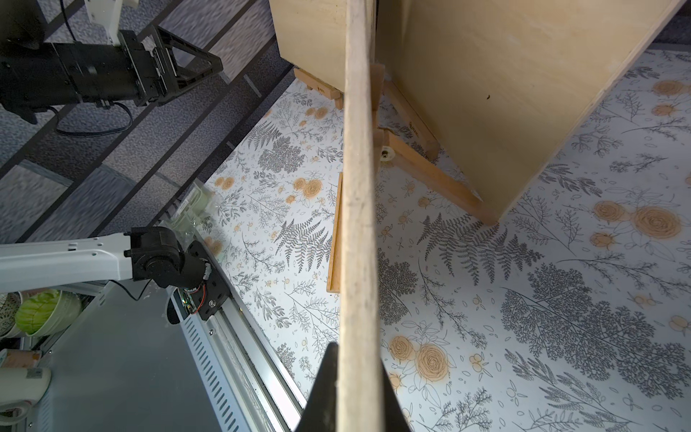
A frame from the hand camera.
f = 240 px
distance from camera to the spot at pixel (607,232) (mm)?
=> 291mm.
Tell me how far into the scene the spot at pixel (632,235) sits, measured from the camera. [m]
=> 0.280m.
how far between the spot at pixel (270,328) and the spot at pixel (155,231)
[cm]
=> 27.3cm.
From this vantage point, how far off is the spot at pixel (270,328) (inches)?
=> 16.3in.
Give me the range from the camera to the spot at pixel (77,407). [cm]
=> 51.4cm.
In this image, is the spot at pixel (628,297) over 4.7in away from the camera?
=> Yep.
